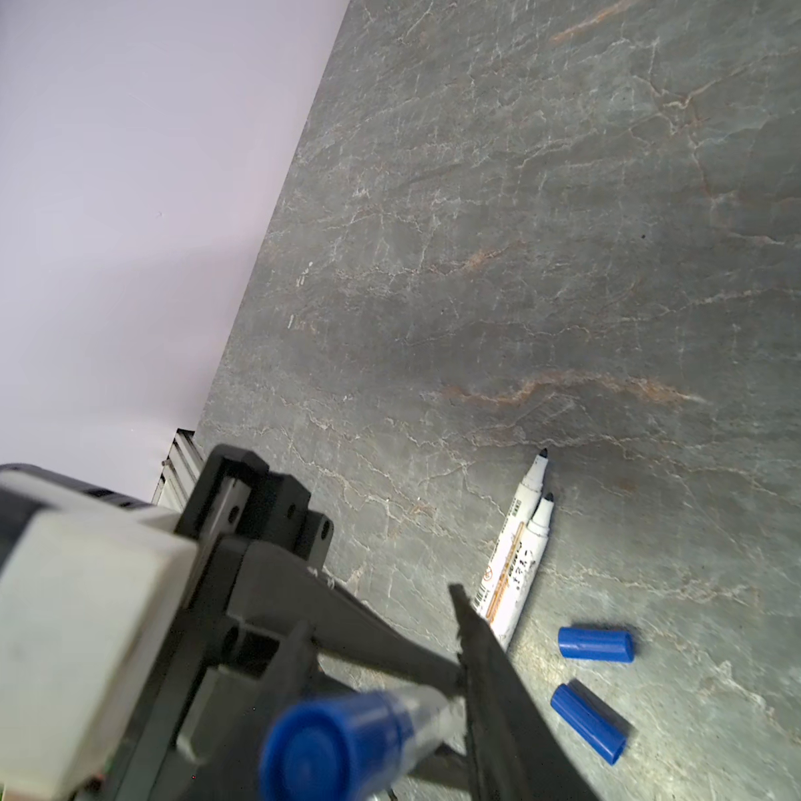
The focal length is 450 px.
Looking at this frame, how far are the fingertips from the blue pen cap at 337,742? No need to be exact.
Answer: Approx. 1 in.
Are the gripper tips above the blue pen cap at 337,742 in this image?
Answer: Yes.
